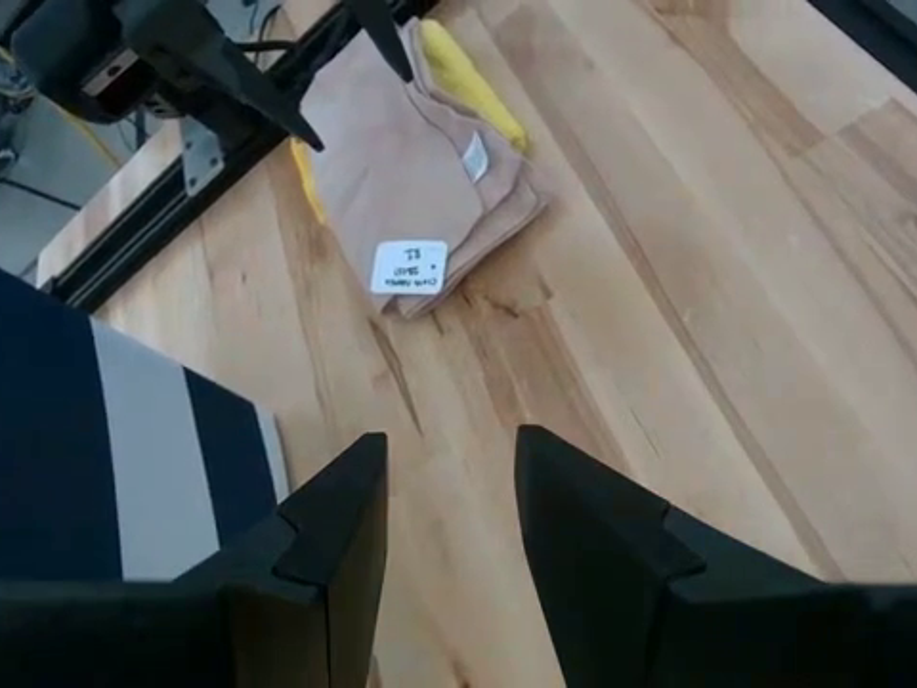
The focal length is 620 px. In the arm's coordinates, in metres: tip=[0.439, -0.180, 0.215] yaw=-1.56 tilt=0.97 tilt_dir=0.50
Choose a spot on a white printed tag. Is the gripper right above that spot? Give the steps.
White printed tag: pixel (407, 266)
Going straight down, the gripper lands at: (707, 575)
Error right in the picture ≈ -0.132 m
Error up in the picture ≈ 0.191 m
Picture right, in the arm's axes = (cos(yaw), sin(yaw)) = (cos(-1.56), sin(-1.56)) = (0.011, -1.000)
Picture up, in the arm's axes = (-sin(yaw), cos(yaw)) = (1.000, 0.011)
Move = error right · picture right + error up · picture up = -0.132 · (0.011, -1.000) + 0.191 · (1.000, 0.011) = (0.190, 0.134) m
New position = tip + move = (0.439, -0.180) + (0.190, 0.134) = (0.629, -0.046) m
Length of the move = √(0.190² + 0.134²) = 0.232 m
Lined up (within 0.02 m)? 0.232 ≥ 0.02, so no
